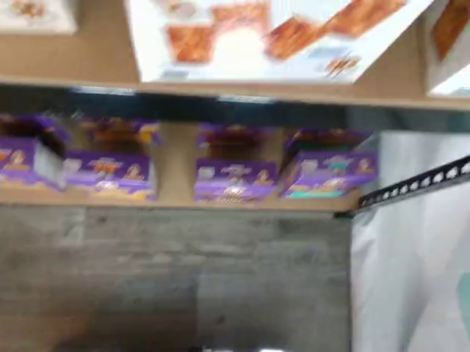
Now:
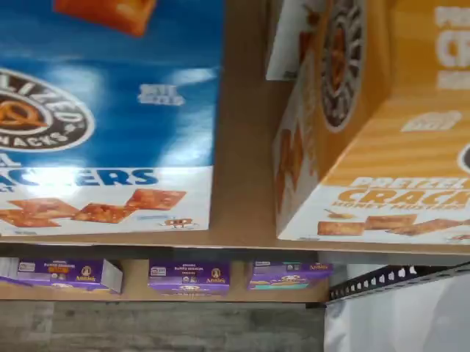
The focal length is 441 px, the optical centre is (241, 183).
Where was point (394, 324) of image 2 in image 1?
[421, 232]
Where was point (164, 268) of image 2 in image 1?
[212, 169]
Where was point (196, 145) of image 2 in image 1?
out of view
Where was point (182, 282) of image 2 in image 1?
[229, 184]
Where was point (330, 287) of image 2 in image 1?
[361, 197]
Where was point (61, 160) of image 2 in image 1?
out of view
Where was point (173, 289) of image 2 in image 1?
[216, 193]
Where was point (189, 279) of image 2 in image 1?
[237, 180]
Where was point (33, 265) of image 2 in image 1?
[80, 162]
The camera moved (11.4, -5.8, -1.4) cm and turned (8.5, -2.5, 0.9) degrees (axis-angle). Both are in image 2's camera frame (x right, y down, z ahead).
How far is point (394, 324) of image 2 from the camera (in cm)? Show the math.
In image 1: (421, 232)
Lens distortion: small
Corrected for the turn = (421, 232) rotated by (-8.5, 2.5, -0.9) degrees = (451, 298)
Disparity in x = 451 - 394 = 57 px
Pixels from centre = 451 - 241 = 210 px
Depth = (focal length · move right - pixels from centre · move ahead) / disparity = (441 · 11.4 - 210 · (-1.4)) / 57 = (5027.4 - (-294)) / 57 = 5321.4 / 57 = 93.4 cm
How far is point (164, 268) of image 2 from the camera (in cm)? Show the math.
In image 1: (212, 169)
Lens distortion: small
Corrected for the turn = (212, 169) rotated by (-8.5, 2.5, -0.9) degrees = (231, 235)
Disparity in x = 231 - 164 = 67 px
Pixels from centre = 231 - 241 = -10 px
Depth = (focal length · move right - pixels from centre · move ahead) / disparity = (441 · 11.4 - (-10) · (-1.4)) / 67 = (5027.4 - 14) / 67 = 5013.4 / 67 = 74.8 cm
